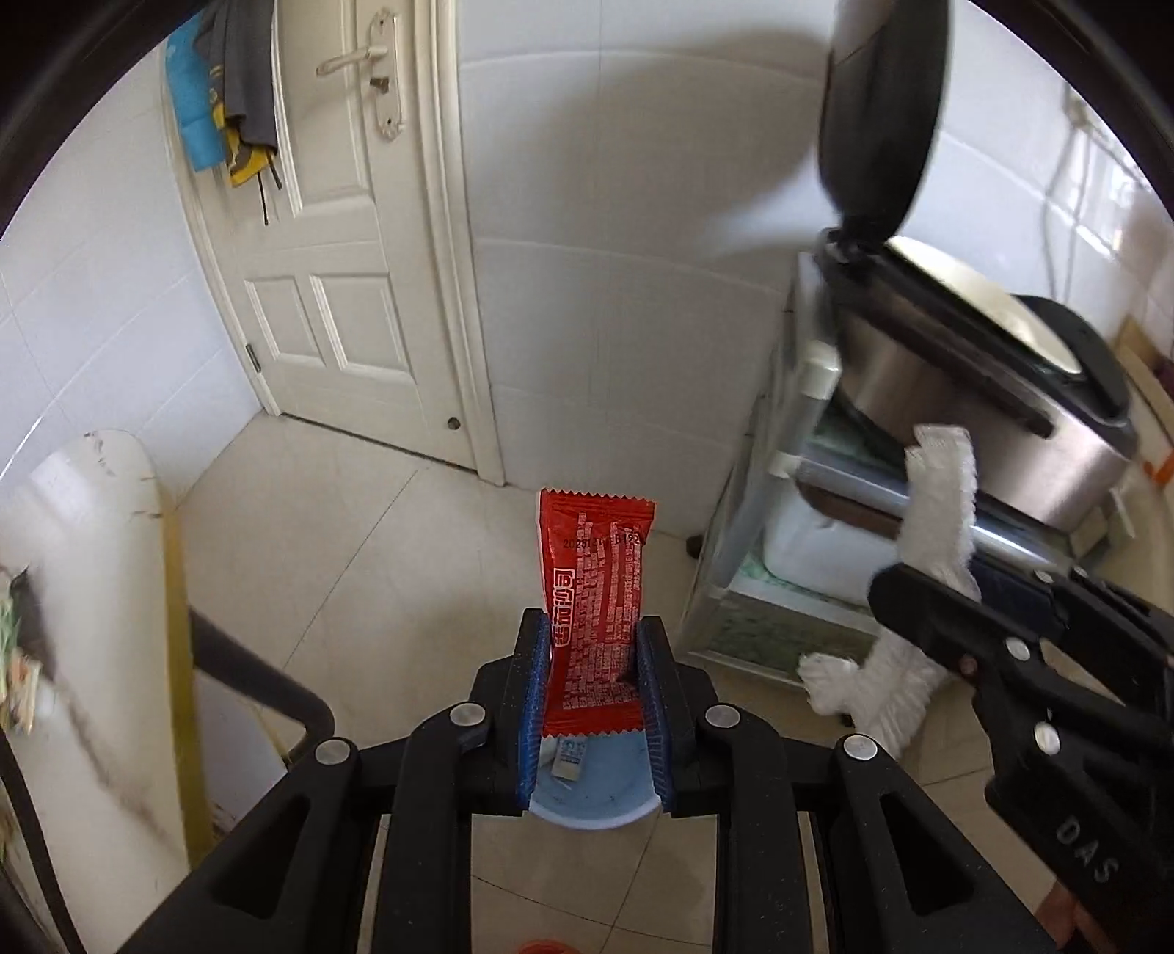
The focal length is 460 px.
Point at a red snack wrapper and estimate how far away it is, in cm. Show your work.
Pixel: (593, 538)
Endpoints: (547, 612), (639, 617)
Span in the image = √((639 - 547)² + (617 - 612)²) = 92 px
True span ≈ 2.3 cm
Depth = focal length · true span / span in the image = 460 · 2.3 / 92 = 11.5 cm
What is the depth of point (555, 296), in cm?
72.4
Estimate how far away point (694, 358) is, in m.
0.702
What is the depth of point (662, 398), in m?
0.788
